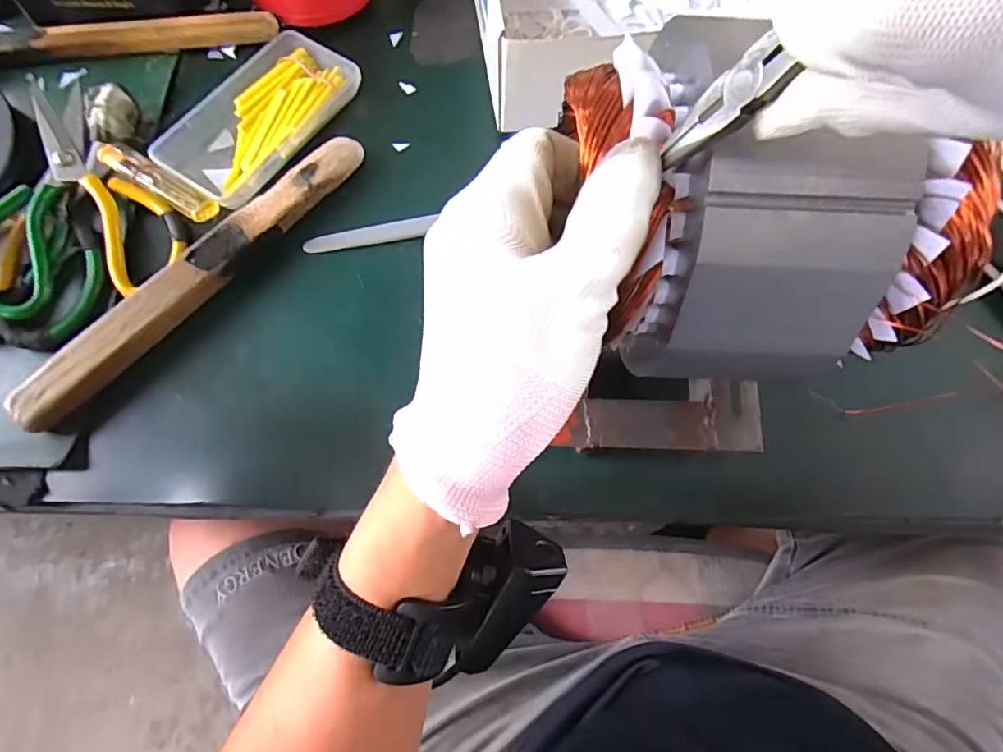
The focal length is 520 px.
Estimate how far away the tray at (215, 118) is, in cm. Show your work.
Opposite edges: (190, 183), (329, 48)
Physical size ≈ 14.9 cm
Size in the image = √((329 − 190)² + (183 − 48)²) = 194 px
Distance = focal length × physical size ÷ size in the image = 520 × 14.9 ÷ 194 = 39.9 cm
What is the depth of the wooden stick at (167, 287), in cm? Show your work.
Opposite edges: (13, 423), (361, 145)
Physical size ≈ 30.4 cm
Size in the image = √((361 − 13)² + (423 − 145)²) = 445 px
Distance = focal length × physical size ÷ size in the image = 520 × 30.4 ÷ 445 = 35.5 cm
